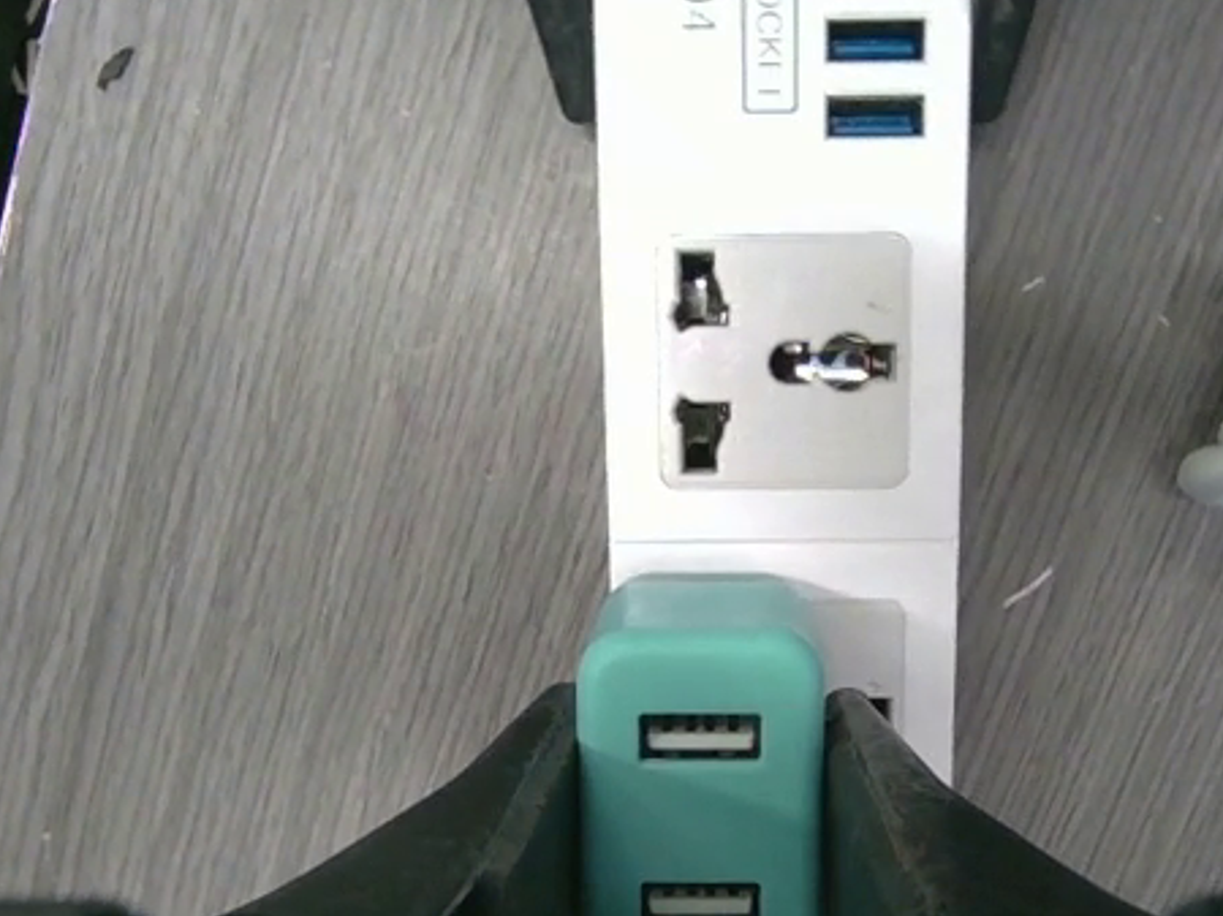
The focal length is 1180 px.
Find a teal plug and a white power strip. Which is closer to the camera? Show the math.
Teal plug: at (699, 672), depth ≈ 11.8 cm
White power strip: at (781, 12), depth ≈ 14.9 cm
Depths: 11.8 < 14.9
Answer: teal plug
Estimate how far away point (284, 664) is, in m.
0.199
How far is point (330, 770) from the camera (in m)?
0.203
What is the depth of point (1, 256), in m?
0.186
